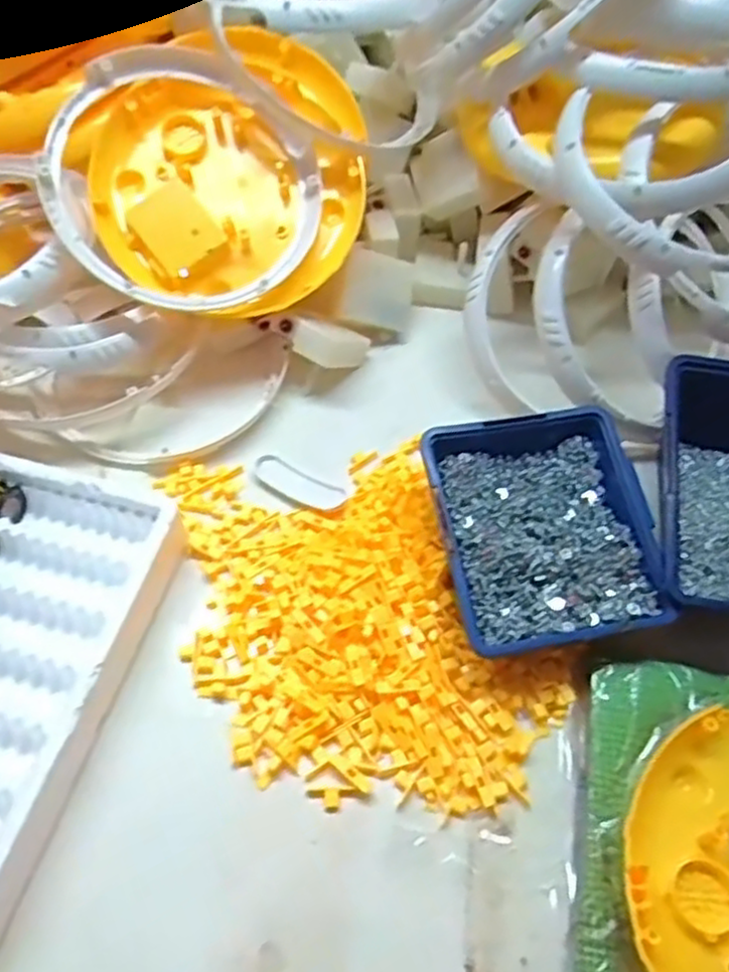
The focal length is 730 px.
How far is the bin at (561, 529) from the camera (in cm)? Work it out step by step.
Edge pixels: (519, 417), (574, 643)
Real size ≈ 13.7 cm
Size in the image = √((574 - 519)² + (643 - 417)²) = 233 px
Distance = focal length · real size / size in the image = 730 · 13.7 / 233 = 42.9 cm
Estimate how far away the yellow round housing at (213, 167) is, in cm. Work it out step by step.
Edge pixels: (235, 27), (235, 317)
Real size ≈ 20.5 cm
Size in the image = 317 - 27 = 290 px
Distance = focal length · real size / size in the image = 730 · 20.5 / 290 = 51.6 cm
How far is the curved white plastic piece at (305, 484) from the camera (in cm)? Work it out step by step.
Edge pixels: (253, 465), (340, 506)
Real size ≈ 6.4 cm
Size in the image = √((340 - 253)² + (506 - 465)²) = 96 px
Distance = focal length · real size / size in the image = 730 · 6.4 / 96 = 48.7 cm
